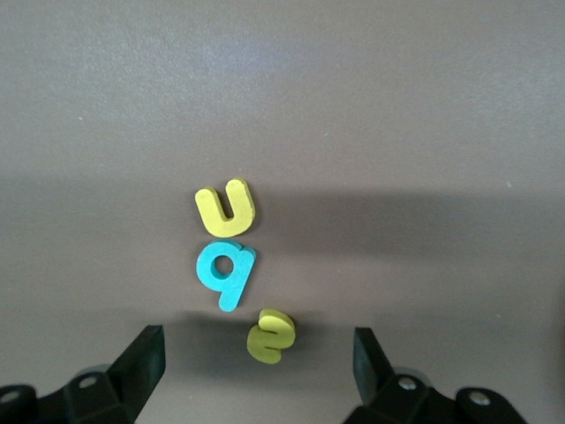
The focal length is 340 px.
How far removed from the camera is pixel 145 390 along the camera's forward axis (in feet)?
0.42

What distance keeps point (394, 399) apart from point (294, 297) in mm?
74

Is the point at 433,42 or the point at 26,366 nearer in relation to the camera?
the point at 433,42

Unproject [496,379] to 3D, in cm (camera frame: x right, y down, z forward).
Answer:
(10.9, 8.5, 17.4)

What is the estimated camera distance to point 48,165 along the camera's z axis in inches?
6.15

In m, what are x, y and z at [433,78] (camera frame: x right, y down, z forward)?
(0.065, -0.059, 0.148)

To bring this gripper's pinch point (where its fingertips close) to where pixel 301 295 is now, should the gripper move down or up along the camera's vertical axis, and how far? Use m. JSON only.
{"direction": "up", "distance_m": 0.020}

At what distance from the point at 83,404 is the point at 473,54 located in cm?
19.3

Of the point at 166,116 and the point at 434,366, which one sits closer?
the point at 166,116

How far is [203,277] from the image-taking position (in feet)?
0.52

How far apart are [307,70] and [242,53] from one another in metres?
0.03

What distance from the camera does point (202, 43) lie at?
147 mm

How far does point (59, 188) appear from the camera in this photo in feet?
0.52

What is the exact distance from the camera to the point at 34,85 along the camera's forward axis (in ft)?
0.49

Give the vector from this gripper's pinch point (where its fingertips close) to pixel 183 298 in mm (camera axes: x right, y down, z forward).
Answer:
(-39, -18, 4)

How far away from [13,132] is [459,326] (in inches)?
9.08

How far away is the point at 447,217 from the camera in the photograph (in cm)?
15.9

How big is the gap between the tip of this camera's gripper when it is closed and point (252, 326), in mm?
9

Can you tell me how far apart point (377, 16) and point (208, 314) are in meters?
0.16

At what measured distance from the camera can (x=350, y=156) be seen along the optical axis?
0.507 ft

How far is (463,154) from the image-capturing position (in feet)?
0.51

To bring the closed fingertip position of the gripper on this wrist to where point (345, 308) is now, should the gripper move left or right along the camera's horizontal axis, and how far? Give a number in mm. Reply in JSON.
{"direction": "right", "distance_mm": 41}

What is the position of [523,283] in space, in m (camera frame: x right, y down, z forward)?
(0.117, 0.034, 0.165)

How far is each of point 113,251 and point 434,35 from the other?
0.18 metres

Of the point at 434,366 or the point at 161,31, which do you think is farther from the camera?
the point at 434,366
